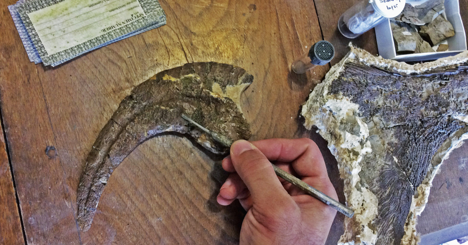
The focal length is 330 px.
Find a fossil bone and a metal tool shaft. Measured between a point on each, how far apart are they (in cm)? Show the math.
Fossil bone: at (165, 115), depth: about 30.3 cm
Metal tool shaft: at (286, 176), depth: about 26.9 cm
Offset in the image plane: about 11.8 cm
Depth offset = 30.3 - 26.9 = 3.4 cm
Straight-line distance = sqrt(offset in the image plane^2 + depth offset^2) = sqrt(11.8^2 + 3.4^2) = 12.3 cm
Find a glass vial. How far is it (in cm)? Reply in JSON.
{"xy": [314, 57], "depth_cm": 30.5}
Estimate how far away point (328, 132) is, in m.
0.327
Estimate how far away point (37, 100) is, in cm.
30.8
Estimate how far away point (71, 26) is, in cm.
31.4
